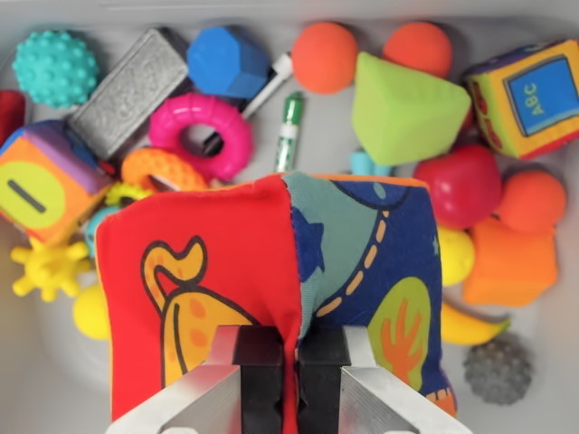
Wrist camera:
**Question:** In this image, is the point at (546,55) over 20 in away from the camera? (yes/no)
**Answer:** No.

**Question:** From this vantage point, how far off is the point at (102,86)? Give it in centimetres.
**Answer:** Seen from the camera, the point at (102,86) lies at a depth of 42.8 cm.

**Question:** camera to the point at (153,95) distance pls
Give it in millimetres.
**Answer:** The distance between the lens and the point at (153,95) is 412 mm.

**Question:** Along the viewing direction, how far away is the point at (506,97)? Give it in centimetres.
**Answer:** Measured from the camera, the point at (506,97) is 37.7 cm away.

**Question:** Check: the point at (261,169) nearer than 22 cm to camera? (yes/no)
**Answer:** No.

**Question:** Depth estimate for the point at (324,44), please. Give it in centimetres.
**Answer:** The distance between the lens and the point at (324,44) is 38.7 cm.

